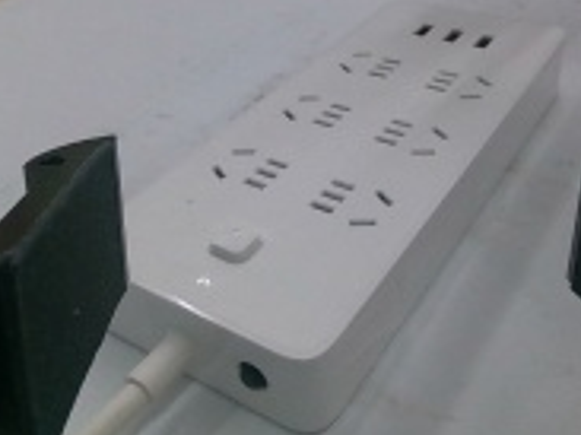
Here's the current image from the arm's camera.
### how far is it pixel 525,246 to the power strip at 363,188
From pixel 525,246 to the power strip at 363,188 it is 63 millimetres.

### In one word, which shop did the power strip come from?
Unknown

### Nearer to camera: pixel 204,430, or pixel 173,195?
From the camera's viewpoint, the closer of pixel 204,430 and pixel 173,195 is pixel 204,430.

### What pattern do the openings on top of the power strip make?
They form two rows of repeated socket groups, each with straight and slanted slots.

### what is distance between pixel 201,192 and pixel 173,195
Measured in 3D, the distance from pixel 201,192 to pixel 173,195 is 9 millimetres.

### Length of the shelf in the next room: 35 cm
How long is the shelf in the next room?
The shelf in the next room is 35 cm long.

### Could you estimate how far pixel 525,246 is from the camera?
The range from the camera to pixel 525,246 is 236 millimetres.

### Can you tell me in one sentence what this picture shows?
A white power strip with several sockets and three USB ports lies on a pale surface, with dark gripper fingers at the edges of the view.

